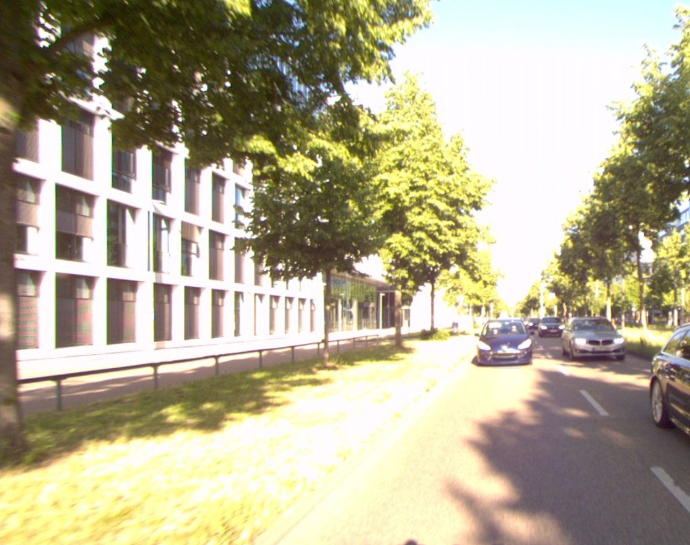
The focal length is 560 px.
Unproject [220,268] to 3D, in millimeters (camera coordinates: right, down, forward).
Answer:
(-6750, -111, 37532)

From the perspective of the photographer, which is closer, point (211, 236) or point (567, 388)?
point (567, 388)

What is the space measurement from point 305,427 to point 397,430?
1.36 m

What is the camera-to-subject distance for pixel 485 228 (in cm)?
3505

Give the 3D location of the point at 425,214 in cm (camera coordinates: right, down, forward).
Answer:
(353, -243, 2382)

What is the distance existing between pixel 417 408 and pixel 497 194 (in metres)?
18.4

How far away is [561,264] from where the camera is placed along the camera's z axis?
50581 mm

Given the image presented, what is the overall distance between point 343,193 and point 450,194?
9924 millimetres

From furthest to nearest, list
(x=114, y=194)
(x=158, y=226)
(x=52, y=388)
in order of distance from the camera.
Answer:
(x=158, y=226) → (x=114, y=194) → (x=52, y=388)

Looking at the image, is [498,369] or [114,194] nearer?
[498,369]

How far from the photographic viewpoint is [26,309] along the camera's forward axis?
24487mm

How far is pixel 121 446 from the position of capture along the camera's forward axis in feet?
26.5

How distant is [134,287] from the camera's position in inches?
1186

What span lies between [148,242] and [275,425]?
2339 centimetres

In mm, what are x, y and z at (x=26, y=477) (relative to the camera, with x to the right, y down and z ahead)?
(-2955, 2044, 6508)

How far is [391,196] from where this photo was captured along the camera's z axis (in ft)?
74.6

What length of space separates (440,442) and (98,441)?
14.5ft

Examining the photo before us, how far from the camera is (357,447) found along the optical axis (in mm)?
7017

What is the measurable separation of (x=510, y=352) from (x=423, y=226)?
8.70m

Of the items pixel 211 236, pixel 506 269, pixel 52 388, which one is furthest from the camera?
pixel 506 269

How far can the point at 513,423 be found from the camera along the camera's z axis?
813cm

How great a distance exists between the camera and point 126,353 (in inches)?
1137

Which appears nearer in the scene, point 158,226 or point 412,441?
point 412,441
